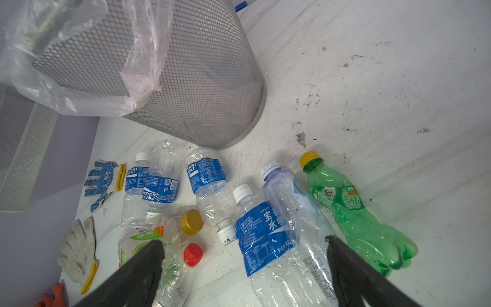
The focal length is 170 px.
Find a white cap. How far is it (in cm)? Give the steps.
Position in the image: (271, 164)
Edge pixels: (261, 174), (276, 161)
Span in pixels = √((276 − 261)² + (174 − 161)²) = 20 px
Real span ≈ 3.1 cm
Distance = focal length × real span ÷ span in pixels = 170 × 3.1 ÷ 20 = 26.4 cm
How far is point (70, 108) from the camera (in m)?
0.14
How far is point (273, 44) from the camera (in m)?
0.39
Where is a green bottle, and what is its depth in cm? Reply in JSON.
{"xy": [384, 246], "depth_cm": 16.2}
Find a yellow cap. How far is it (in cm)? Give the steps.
Position in the image: (191, 221)
Edge pixels: (186, 212), (196, 233)
Span in pixels = √((196 − 186)² + (233 − 212)²) = 23 px
Real span ≈ 3.9 cm
Distance = focal length × real span ÷ span in pixels = 170 × 3.9 ÷ 23 = 28.8 cm
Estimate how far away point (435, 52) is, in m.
0.24
